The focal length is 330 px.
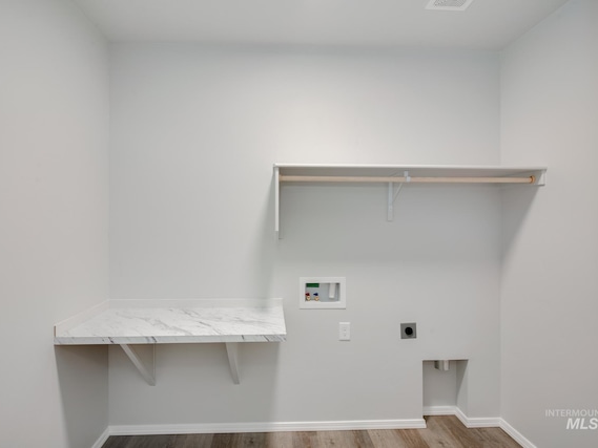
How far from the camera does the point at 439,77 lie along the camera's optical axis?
224 cm

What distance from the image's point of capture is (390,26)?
1974mm

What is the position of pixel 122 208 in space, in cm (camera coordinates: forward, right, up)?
(206, -112, 10)

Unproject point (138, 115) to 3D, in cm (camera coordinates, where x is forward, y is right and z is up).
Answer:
(207, -103, 69)

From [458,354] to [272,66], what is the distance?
2250 millimetres

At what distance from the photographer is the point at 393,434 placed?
211 centimetres

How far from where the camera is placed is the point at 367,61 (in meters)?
2.20

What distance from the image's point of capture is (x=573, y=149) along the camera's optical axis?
1.76 meters

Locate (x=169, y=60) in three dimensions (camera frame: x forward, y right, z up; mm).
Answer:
(2091, -829, 1049)

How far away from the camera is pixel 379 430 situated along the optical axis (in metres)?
2.15

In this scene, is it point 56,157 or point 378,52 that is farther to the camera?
point 378,52

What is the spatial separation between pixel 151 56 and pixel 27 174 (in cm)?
115

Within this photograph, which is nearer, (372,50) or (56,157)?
(56,157)

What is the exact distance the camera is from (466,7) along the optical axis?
1806 mm

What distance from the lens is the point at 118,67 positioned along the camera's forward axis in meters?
2.07

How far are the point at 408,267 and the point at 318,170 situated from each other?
0.88m

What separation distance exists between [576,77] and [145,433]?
316 cm

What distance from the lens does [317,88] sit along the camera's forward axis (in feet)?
7.13

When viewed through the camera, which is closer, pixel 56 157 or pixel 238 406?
pixel 56 157

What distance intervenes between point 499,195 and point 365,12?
1.45 meters

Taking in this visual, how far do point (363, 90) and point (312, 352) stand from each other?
1.74m
